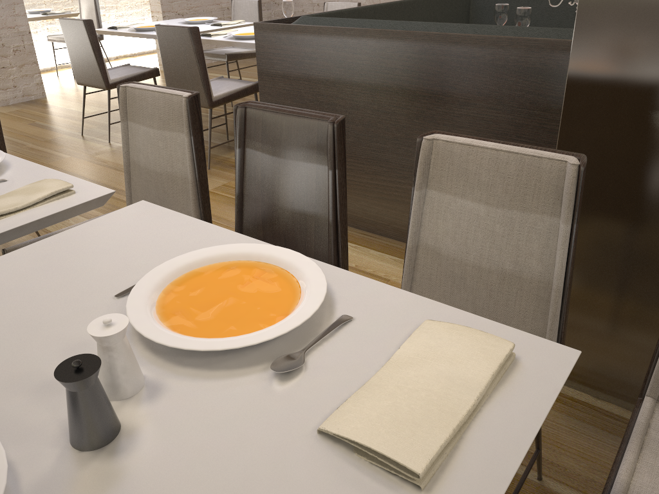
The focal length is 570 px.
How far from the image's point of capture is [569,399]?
1.78 meters

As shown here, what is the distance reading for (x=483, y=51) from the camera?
7.22ft

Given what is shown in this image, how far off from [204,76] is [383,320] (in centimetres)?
303

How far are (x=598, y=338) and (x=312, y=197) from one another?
3.16 ft

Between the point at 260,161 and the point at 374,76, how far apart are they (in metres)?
1.11

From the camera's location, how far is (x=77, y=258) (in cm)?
111

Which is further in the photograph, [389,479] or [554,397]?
[554,397]

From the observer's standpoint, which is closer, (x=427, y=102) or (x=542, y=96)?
(x=542, y=96)

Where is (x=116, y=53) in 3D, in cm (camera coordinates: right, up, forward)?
(-304, 243, 816)

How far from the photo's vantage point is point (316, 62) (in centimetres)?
270

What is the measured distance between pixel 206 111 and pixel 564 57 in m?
3.79

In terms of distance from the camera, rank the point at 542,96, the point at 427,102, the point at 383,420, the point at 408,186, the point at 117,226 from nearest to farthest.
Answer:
the point at 383,420, the point at 117,226, the point at 542,96, the point at 427,102, the point at 408,186

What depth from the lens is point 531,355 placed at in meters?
0.81

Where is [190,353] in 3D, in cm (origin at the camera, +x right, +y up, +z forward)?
(-20, -19, 83)

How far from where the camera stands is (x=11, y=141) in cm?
455

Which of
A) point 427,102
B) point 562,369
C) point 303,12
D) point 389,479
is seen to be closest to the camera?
point 389,479

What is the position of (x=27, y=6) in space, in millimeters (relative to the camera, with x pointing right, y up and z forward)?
(-3728, 2684, 7050)

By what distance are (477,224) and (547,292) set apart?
205mm

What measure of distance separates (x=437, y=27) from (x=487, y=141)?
137 cm

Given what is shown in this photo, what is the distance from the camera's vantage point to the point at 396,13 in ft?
11.7

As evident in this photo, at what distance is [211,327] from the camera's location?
0.86 m

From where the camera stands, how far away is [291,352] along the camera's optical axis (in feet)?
2.71

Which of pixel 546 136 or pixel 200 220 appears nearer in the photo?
pixel 200 220
